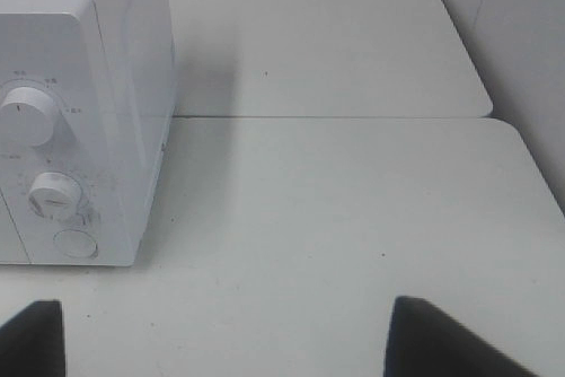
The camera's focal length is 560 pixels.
- you're the gripper. is the round button seen at x=74, y=243 less than 10 in from your fingertips?
- no
